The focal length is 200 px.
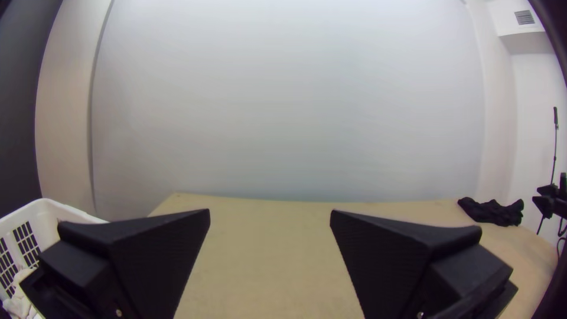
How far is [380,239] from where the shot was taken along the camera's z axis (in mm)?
63

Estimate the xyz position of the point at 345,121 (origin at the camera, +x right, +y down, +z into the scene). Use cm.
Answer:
(23.1, -12.6, 58.1)

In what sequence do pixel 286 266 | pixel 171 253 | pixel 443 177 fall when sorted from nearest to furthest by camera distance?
pixel 171 253, pixel 286 266, pixel 443 177

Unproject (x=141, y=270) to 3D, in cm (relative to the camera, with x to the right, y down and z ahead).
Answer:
(-4.0, 3.4, 4.9)

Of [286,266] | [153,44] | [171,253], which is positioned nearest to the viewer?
[171,253]

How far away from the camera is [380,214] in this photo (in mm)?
441

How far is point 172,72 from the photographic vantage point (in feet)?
1.676

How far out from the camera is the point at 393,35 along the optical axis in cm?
52.2

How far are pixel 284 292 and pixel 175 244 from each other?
7.83 inches

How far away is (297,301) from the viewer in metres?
0.199

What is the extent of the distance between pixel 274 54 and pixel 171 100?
1.076 ft

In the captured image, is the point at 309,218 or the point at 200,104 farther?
the point at 200,104

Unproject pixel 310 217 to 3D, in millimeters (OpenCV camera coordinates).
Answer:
(89, 115, 417)

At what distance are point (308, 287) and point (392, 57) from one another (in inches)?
28.49

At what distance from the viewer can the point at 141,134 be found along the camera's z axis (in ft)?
1.776

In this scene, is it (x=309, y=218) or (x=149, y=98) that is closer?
(x=309, y=218)

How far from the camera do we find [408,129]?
0.602m

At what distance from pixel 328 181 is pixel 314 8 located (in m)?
0.560

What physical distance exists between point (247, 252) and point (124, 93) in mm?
604

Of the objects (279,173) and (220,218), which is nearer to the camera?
(220,218)

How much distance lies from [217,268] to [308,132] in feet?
1.469

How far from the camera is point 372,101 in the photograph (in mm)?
572

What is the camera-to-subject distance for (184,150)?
0.563 m
